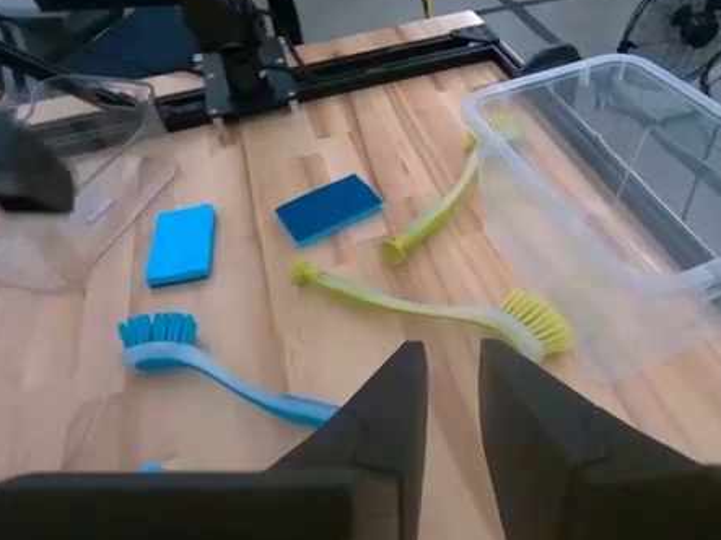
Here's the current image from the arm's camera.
Q: Farther one, point x=510, y=465 or the darker sponge at x=327, y=209?
A: darker sponge at x=327, y=209
Q: Does point x=474, y=334 lie farther from the camera than point x=570, y=200? Yes or no?
A: no
Q: what is distance of point x=20, y=165 to the camera
Report lengths in m. Round it. Leave out the unit.
A: 0.18
Q: Guess how far point x=347, y=119 is from the lens. Report lengths in m. Round it. Leave out the unit.
A: 0.73
Q: what's the real distance the darker sponge at x=327, y=209 to point x=474, y=334
Report lengths in m. Round it. Leave out the unit.
A: 0.22
